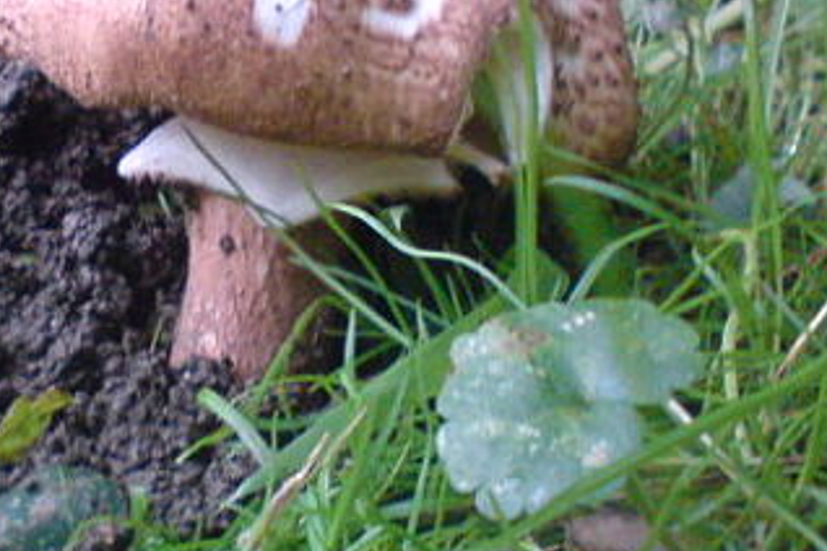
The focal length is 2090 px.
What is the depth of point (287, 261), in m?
0.366
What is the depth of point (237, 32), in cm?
31.4
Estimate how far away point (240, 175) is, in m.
0.353
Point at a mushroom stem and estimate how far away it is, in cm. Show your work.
Location: (240, 287)
Edges: (237, 375), (248, 209)
Apparent size = sqrt((248 - 237)**2 + (375 - 209)**2) = 166 px
True size ~ 2.9 cm
Depth = focal length * true size / apparent size = 2090 * 2.9 / 166 = 36.5 cm
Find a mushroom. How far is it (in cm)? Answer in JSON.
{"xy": [287, 22], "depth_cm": 31.4}
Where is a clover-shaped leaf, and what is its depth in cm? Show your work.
Location: (555, 396)
Edges: (446, 466), (677, 320)
Apparent size = sqrt((677 - 446)**2 + (466 - 320)**2) = 273 px
True size ~ 3.4 cm
Depth = focal length * true size / apparent size = 2090 * 3.4 / 273 = 26.0 cm
